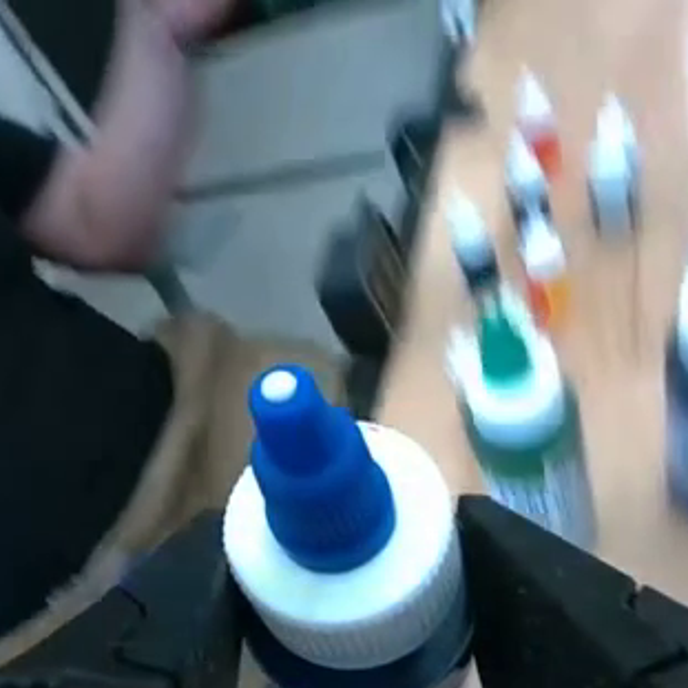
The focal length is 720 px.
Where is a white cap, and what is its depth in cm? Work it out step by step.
Position in the image: (540, 246)
Edge pixels: (544, 217), (544, 279)
Apparent size = 279 - 217 = 62 px
Physical size: about 2.8 cm
Depth = focal length * physical size / apparent size = 720 * 2.8 / 62 = 32.5 cm
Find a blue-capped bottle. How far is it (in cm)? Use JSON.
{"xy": [339, 523], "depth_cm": 7.6}
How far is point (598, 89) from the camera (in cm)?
44.2
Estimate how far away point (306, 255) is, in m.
1.805
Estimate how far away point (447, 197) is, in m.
0.432
